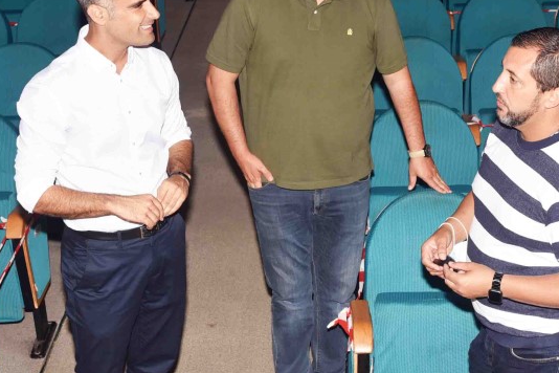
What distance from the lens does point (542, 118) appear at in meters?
2.11

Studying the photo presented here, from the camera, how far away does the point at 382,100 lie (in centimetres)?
427

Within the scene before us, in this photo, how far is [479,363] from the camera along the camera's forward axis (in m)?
2.48

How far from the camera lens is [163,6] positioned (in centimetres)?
696

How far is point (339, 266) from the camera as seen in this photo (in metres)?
3.10

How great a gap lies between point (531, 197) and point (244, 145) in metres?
1.01

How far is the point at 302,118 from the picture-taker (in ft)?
9.37

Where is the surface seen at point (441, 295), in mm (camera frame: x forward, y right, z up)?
(2931, 476, -322)

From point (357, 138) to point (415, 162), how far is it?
0.66 ft

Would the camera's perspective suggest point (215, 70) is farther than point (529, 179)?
Yes

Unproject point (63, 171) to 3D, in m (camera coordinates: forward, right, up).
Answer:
(2.52, -0.53, 0.04)

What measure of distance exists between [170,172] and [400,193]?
3.61 ft

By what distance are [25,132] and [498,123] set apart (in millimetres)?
1131

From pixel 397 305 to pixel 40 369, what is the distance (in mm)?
1453

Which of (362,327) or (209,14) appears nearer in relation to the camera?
(362,327)

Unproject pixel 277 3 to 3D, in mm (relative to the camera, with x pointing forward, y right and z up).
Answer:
(2783, -2, 499)

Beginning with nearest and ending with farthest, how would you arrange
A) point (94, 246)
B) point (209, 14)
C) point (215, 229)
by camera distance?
point (94, 246)
point (215, 229)
point (209, 14)

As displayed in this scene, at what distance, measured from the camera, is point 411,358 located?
9.50ft

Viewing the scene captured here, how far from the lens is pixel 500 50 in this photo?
4.48 metres

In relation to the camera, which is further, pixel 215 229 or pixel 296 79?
pixel 215 229

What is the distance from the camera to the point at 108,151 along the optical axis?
2510 millimetres

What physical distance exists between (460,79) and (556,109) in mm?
2253

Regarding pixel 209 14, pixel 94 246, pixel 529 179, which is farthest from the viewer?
pixel 209 14
